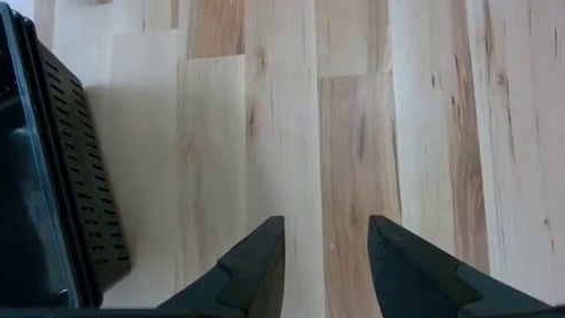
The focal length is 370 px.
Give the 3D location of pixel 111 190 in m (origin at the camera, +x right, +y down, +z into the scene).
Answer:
(-0.103, 0.019, 0.225)

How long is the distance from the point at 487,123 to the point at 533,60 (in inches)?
1.72

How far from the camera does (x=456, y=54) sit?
203 mm

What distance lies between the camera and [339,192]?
203 mm

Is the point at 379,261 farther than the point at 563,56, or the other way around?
the point at 563,56

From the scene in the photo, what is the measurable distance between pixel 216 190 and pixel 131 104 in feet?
0.26

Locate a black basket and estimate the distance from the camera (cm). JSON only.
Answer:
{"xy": [10, 179], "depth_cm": 23.0}

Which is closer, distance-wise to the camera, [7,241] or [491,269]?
[491,269]

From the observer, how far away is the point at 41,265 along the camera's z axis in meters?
0.22

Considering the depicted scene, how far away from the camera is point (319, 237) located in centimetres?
20.1

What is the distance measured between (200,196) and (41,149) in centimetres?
8.2

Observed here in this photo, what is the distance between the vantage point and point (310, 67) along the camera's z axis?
0.710ft

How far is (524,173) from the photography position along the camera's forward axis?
18.7 centimetres

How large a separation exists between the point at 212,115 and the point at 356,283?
12.7cm

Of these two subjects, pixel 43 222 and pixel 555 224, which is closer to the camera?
pixel 555 224

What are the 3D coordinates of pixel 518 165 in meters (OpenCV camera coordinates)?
(0.125, 0.004, 0.189)

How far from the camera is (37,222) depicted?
0.736ft

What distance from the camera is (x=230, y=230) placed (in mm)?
210
